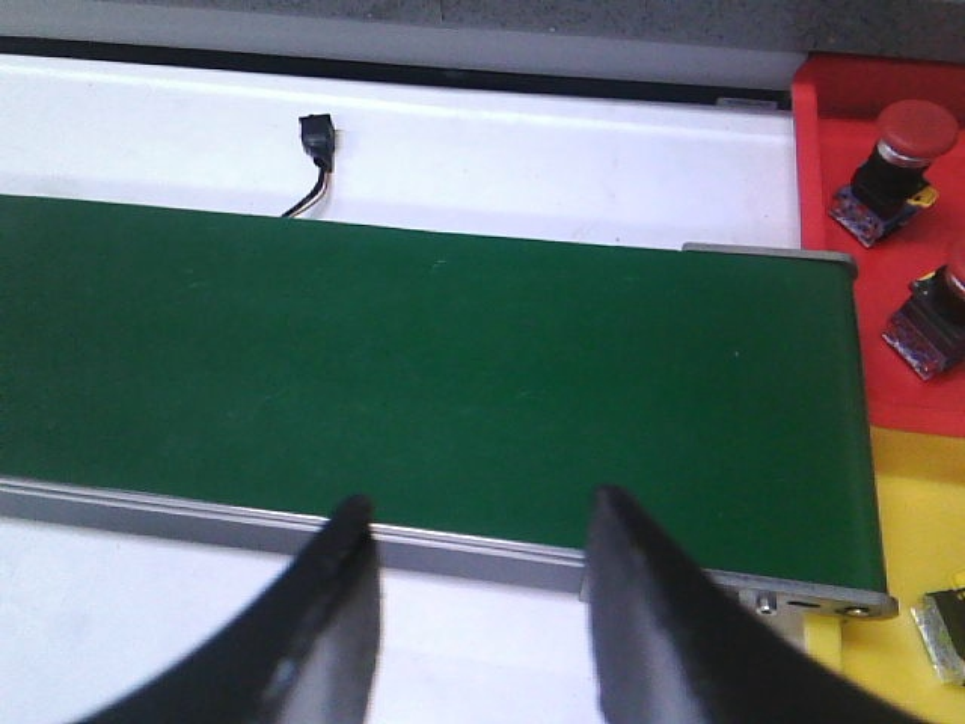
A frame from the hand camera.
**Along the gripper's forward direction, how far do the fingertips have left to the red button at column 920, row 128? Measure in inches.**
About 11.5 in along the axis.

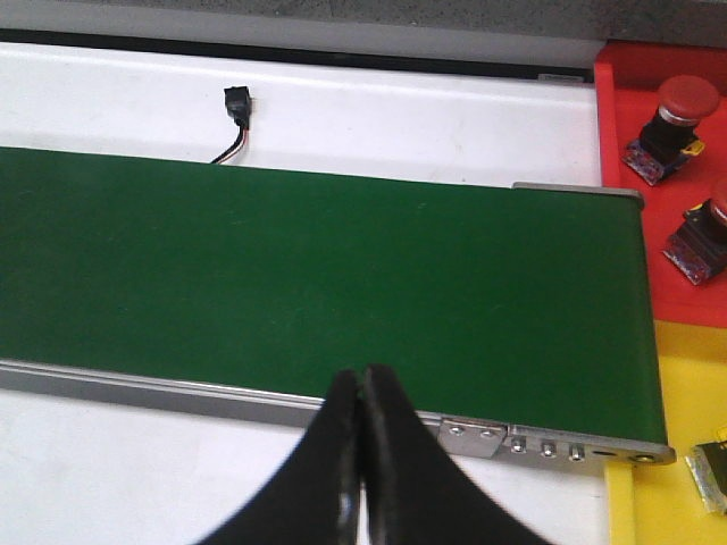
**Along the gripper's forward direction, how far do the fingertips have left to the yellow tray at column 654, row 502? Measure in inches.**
About 6.2 in along the axis.

